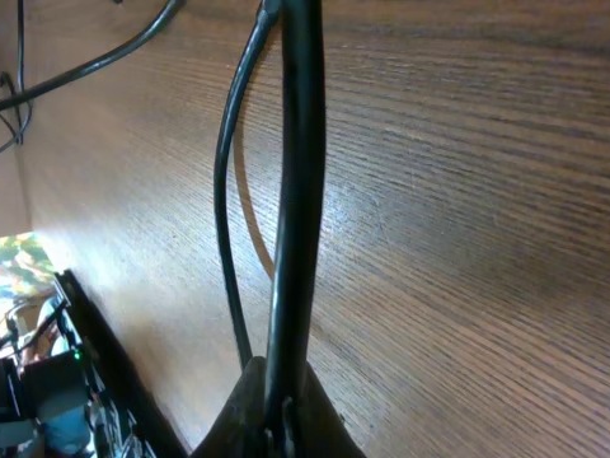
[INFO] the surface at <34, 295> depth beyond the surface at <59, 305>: 186cm
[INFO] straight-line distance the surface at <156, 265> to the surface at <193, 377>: 8cm
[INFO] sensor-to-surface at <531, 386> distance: 10cm
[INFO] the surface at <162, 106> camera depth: 23cm
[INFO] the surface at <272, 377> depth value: 7cm
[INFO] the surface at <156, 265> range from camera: 29cm
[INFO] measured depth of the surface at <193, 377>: 28cm
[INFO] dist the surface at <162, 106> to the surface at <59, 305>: 43cm
